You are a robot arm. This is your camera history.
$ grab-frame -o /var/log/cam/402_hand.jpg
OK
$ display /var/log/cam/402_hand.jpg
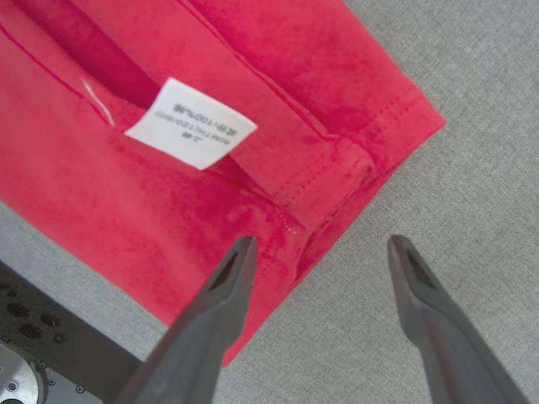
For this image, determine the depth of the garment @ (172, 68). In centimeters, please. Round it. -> 11 centimetres
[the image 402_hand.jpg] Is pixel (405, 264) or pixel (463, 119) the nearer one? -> Pixel (405, 264)
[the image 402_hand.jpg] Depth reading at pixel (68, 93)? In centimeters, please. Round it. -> 11 centimetres
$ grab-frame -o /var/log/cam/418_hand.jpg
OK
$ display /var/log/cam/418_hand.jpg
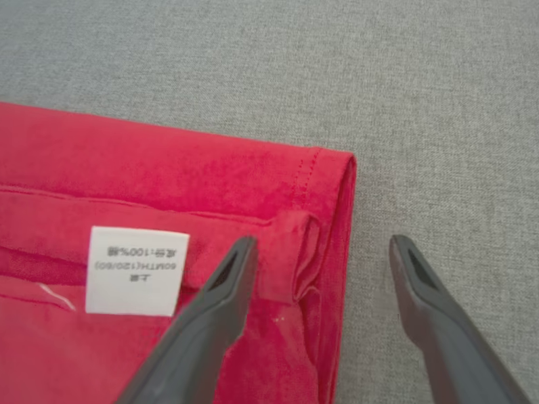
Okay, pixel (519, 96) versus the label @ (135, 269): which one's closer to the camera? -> The label @ (135, 269)
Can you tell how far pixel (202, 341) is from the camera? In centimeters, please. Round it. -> 7 centimetres
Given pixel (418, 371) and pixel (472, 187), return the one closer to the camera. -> Pixel (418, 371)
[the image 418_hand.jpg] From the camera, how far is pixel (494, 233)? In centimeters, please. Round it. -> 12 centimetres
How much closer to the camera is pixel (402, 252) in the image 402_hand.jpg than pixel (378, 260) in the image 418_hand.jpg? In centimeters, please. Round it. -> 3 centimetres
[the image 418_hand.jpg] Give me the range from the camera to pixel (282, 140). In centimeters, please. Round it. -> 15 centimetres
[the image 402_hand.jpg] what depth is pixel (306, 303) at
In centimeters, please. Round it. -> 14 centimetres
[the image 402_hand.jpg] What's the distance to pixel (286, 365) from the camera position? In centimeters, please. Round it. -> 14 centimetres
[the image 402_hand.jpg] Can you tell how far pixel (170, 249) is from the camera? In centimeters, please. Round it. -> 13 centimetres
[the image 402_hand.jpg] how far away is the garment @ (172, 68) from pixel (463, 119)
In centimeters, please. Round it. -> 11 centimetres
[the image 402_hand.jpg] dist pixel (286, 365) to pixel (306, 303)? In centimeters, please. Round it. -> 3 centimetres
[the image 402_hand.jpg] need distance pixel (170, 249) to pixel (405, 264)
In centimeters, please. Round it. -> 8 centimetres
